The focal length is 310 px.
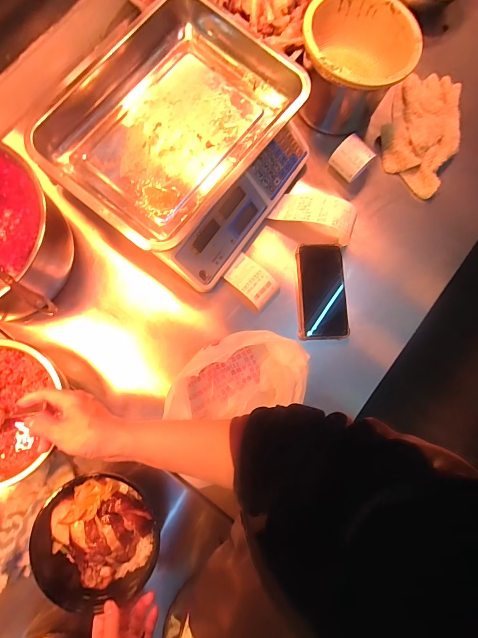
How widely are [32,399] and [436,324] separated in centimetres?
203.8

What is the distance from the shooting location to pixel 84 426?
32.3 centimetres

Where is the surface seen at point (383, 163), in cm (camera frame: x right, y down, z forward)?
(27.8, -30.0, 62.0)

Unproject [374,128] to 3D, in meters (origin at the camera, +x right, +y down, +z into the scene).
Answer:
(0.274, -0.386, 0.651)

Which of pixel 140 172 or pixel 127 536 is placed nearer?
pixel 127 536

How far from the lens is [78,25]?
580 mm

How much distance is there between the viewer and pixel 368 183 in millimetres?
615

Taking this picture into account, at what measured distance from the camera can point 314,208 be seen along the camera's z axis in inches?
21.32

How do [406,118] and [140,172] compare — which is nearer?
[140,172]

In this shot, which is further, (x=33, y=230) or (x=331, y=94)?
(x=331, y=94)

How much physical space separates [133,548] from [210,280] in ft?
1.33

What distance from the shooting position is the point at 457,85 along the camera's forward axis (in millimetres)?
637

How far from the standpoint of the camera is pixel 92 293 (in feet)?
1.78

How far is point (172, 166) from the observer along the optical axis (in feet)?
1.57

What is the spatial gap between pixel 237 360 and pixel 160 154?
35.1 centimetres

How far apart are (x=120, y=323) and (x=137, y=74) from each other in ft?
1.31

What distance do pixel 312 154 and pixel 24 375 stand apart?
25.03 inches

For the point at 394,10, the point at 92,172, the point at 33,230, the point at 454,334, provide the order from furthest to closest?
the point at 454,334
the point at 394,10
the point at 92,172
the point at 33,230

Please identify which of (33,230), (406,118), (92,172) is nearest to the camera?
(33,230)

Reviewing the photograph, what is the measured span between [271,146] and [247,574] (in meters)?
0.57

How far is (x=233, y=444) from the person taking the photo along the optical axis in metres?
0.31

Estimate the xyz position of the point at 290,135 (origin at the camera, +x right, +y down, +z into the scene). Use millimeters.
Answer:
(89, -319, 553)

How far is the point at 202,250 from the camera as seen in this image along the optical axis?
0.50 metres
